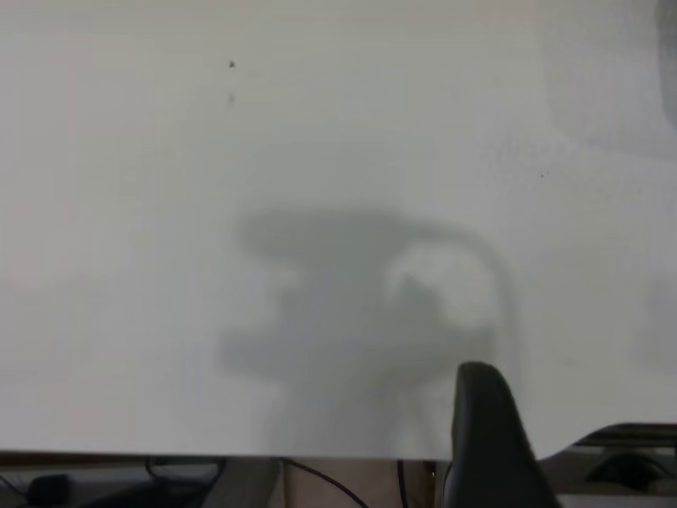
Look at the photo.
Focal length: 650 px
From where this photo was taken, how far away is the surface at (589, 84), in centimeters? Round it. Roughly 38 cm.
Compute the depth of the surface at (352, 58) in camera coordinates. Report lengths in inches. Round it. Roughly 15 in.
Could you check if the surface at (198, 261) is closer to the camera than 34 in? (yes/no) Yes.
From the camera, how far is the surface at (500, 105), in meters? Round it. Roughly 0.38 m.
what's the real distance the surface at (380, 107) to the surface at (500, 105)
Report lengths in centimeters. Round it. Roughly 7 cm.
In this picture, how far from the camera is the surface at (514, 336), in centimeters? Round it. Roughly 38 cm.
